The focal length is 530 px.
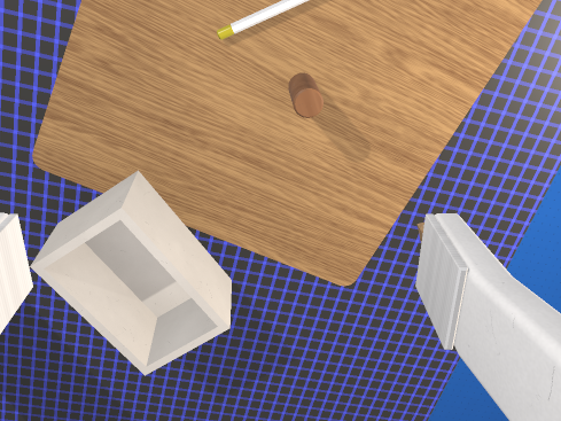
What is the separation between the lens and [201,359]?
0.533m

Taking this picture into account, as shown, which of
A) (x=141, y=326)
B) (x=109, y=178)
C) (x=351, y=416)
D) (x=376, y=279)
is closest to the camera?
(x=109, y=178)

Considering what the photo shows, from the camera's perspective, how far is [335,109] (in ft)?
1.370

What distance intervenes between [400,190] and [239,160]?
5.58 inches

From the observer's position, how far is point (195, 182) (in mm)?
440

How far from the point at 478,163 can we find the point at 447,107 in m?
0.061

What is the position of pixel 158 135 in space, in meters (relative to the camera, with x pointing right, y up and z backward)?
(-0.097, 0.060, -0.419)

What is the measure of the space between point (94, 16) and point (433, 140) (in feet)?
0.916

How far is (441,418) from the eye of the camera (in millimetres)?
1518

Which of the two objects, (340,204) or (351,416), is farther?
(351,416)

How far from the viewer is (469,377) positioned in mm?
1451

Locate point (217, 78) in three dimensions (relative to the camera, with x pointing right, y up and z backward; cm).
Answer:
(-4.8, 10.1, -40.0)

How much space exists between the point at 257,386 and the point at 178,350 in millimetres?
147

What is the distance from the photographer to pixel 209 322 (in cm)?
44.0

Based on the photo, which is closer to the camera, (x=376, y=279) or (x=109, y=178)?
(x=109, y=178)

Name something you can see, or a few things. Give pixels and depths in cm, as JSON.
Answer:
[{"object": "cylinder", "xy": [305, 95], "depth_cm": 36.2}, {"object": "bin", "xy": [134, 278], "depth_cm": 47.7}, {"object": "pencil", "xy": [289, 2], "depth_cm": 37.1}]

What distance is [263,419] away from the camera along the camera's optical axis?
577 mm

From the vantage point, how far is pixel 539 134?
1.444ft
